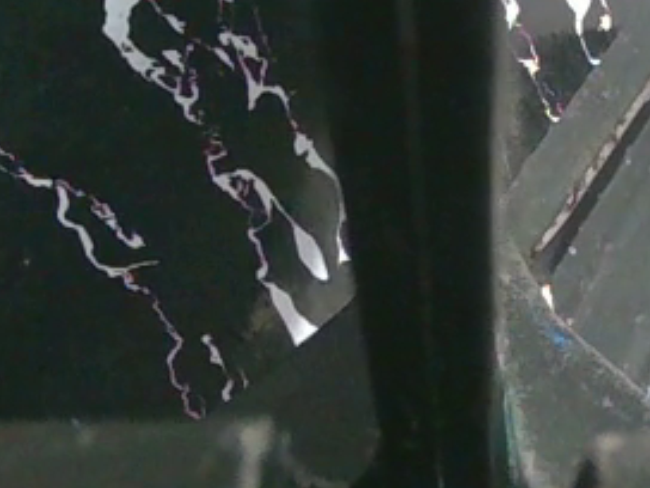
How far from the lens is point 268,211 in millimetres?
251

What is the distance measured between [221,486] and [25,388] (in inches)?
6.94

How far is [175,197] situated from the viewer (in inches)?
9.22

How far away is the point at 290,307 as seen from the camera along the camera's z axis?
0.823ft

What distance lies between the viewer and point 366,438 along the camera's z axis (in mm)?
76

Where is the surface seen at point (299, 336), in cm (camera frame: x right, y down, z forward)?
(-0.5, 2.1, 25.1)

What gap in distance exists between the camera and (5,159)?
0.210 m

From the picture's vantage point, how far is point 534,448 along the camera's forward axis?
7.4 centimetres

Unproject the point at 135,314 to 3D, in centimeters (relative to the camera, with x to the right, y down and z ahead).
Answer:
(-3.8, 1.4, 22.4)

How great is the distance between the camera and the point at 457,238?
0.178 ft

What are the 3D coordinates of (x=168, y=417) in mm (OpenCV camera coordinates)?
(-31, 35, 226)

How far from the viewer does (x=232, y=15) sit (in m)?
0.252

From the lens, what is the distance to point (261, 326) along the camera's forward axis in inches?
9.62
